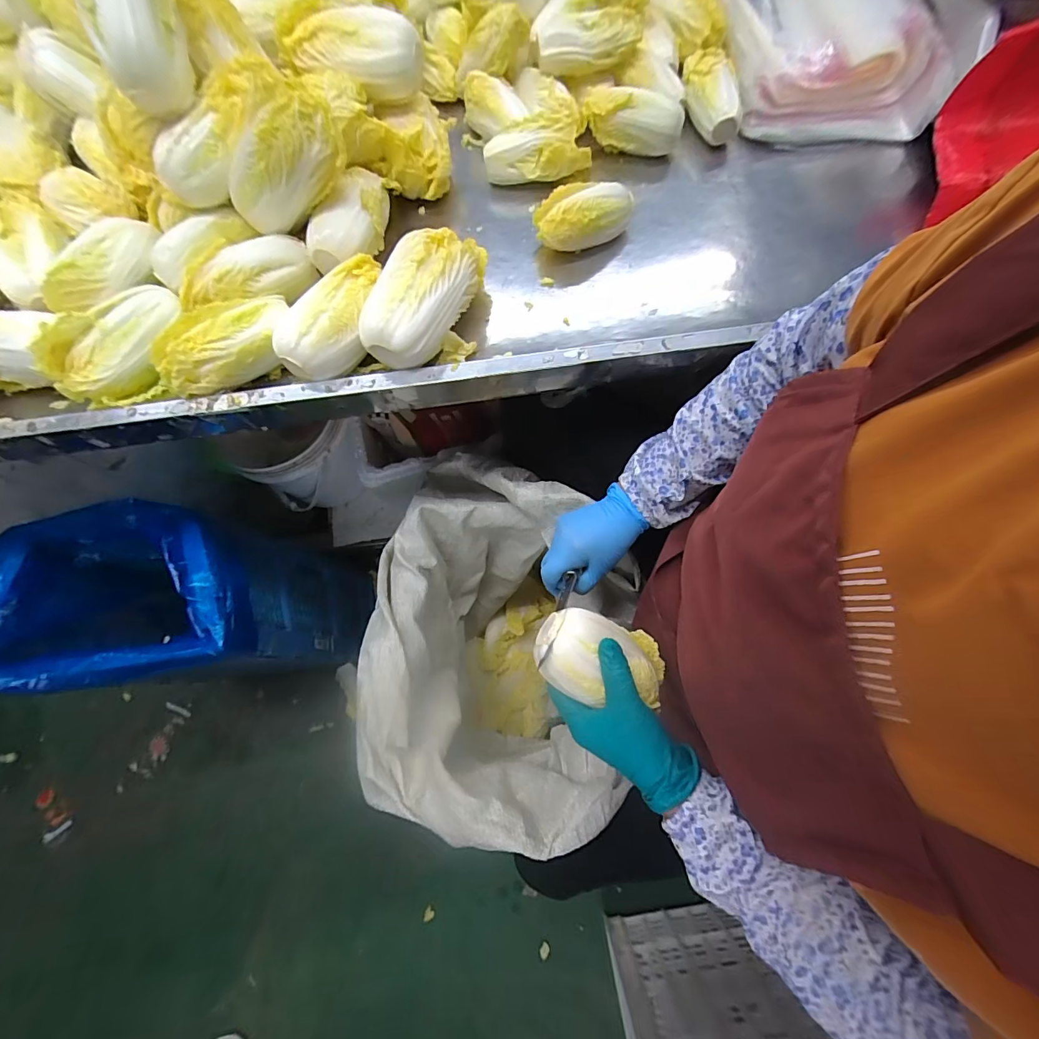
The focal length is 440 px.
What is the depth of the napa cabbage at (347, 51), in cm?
47.6
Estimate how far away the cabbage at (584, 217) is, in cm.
49.4
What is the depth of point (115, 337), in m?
0.43
